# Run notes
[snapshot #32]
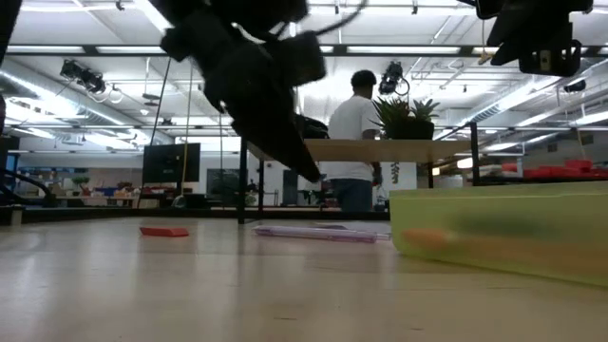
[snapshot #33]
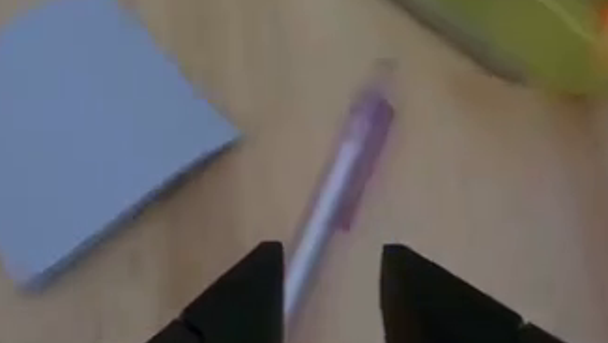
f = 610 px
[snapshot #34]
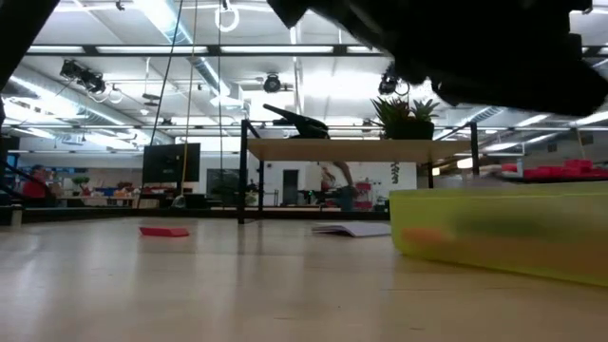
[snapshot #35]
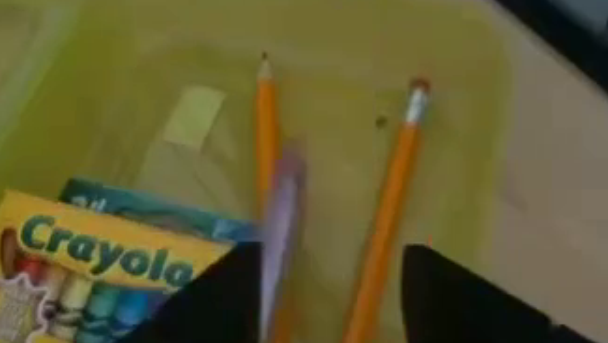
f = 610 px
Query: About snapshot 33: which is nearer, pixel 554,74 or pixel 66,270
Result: Pixel 66,270
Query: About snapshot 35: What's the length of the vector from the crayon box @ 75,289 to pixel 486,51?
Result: 0.164m
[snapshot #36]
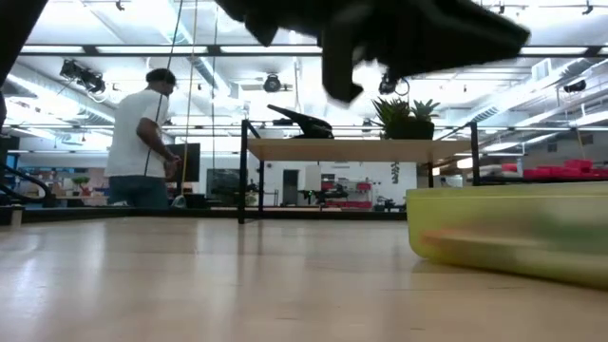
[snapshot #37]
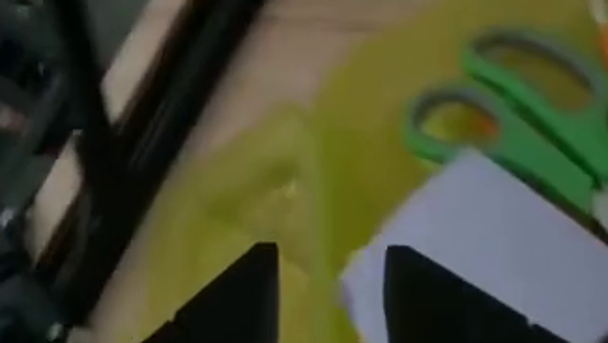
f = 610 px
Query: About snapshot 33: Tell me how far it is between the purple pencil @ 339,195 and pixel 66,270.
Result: 0.081m
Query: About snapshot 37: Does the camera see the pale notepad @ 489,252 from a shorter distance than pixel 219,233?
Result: Yes
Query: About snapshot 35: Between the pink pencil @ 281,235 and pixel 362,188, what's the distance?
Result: 0.034m
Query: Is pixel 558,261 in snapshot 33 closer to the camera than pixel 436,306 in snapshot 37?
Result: No
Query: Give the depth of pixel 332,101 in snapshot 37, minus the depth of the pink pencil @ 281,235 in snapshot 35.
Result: 0.118m
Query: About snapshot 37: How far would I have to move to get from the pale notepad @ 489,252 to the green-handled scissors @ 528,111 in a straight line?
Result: 0.075m
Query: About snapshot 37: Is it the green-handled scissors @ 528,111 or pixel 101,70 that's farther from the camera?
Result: Pixel 101,70
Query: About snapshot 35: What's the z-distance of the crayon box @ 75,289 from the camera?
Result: 0.154m
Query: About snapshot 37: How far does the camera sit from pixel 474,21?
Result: 0.276m
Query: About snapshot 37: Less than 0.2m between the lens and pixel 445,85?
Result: No
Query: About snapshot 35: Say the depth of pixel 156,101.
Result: 0.216m
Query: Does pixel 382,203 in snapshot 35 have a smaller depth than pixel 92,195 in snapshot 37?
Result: Yes
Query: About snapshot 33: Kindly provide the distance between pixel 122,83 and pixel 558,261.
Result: 0.143m
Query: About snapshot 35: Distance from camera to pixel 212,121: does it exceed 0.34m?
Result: No
